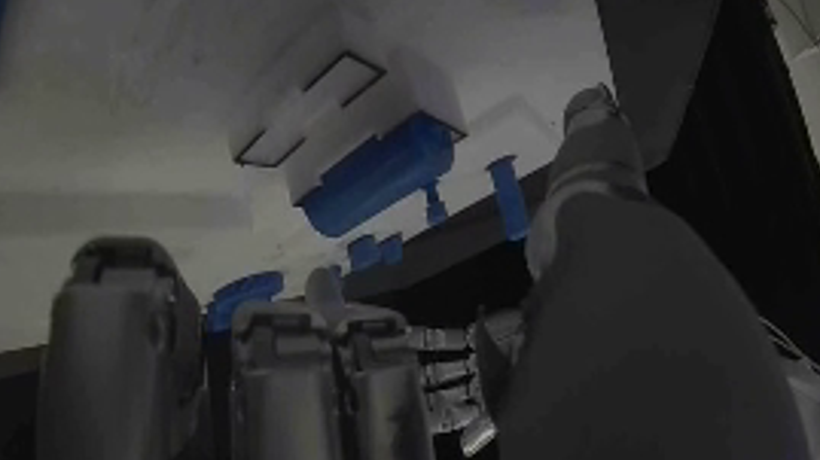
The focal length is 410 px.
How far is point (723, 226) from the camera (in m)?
1.097
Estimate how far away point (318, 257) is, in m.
0.332
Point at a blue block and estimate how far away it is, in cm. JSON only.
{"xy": [413, 156], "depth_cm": 14.2}
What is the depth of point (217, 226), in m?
0.174
